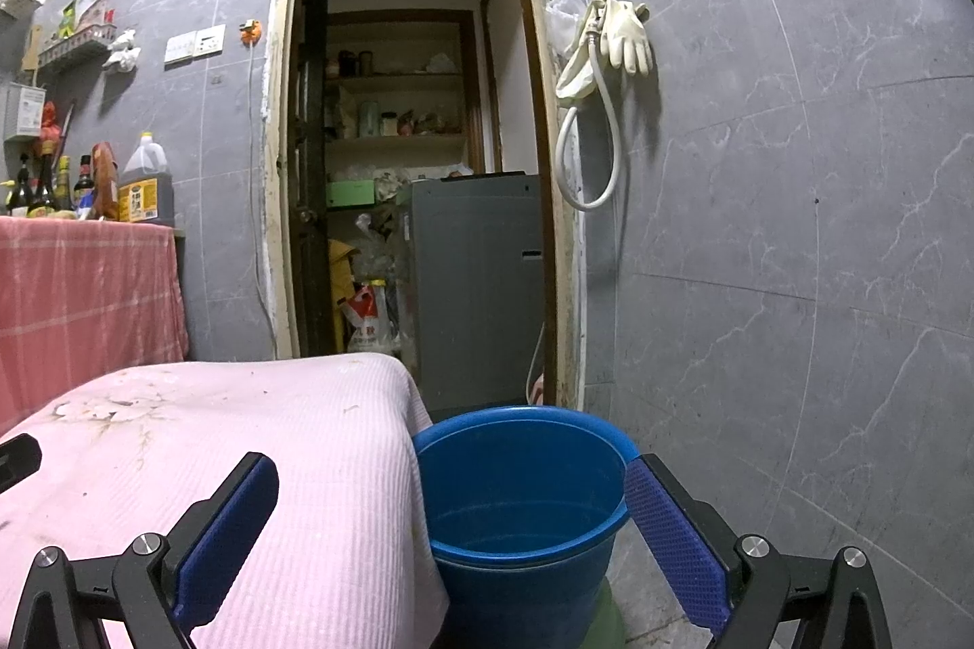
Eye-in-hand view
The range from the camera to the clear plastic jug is 716 millimeters.
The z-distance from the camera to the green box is 1920 millimeters.
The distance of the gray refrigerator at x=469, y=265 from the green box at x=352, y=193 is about 925 millimeters.
